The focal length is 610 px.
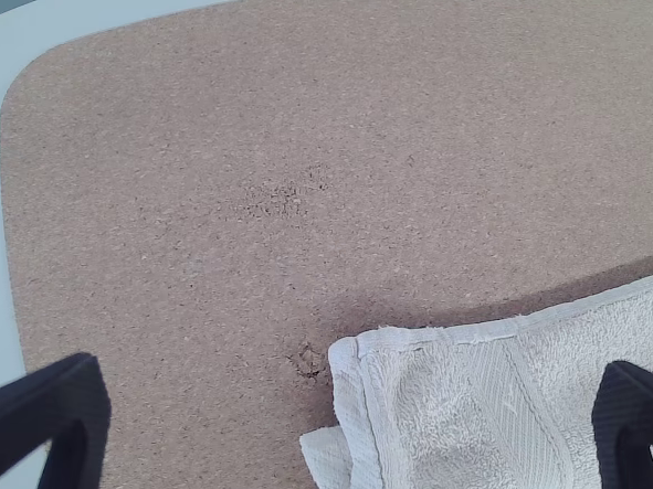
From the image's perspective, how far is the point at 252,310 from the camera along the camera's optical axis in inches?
9.65

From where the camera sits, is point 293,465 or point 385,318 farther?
point 385,318

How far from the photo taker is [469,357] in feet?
0.784

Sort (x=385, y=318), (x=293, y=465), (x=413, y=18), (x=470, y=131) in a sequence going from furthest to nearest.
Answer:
1. (x=413, y=18)
2. (x=470, y=131)
3. (x=385, y=318)
4. (x=293, y=465)

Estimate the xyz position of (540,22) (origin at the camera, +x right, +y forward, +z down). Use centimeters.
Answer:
(12.6, 32.3, -13.3)

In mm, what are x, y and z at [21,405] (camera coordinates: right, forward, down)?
(-42, 70, 22)

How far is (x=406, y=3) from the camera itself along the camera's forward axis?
31.1 centimetres

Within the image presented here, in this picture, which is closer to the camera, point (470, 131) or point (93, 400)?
point (93, 400)

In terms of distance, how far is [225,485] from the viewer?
221mm

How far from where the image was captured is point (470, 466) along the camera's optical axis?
0.209m

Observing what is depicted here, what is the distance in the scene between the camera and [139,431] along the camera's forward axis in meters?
0.223

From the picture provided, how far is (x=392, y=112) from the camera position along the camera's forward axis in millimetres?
285

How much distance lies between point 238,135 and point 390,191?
73mm

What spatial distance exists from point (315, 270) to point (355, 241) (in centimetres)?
2.2

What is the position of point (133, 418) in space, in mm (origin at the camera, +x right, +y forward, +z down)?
(-78, 225, 70)

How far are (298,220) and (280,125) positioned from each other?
0.047 metres

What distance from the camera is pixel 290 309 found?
24.7 centimetres

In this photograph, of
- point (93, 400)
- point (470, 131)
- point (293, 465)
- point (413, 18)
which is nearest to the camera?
point (93, 400)

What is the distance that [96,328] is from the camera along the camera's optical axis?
23.4 cm

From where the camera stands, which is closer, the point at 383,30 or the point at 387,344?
the point at 387,344

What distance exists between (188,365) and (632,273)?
0.217 meters

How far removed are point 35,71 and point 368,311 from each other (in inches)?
8.20
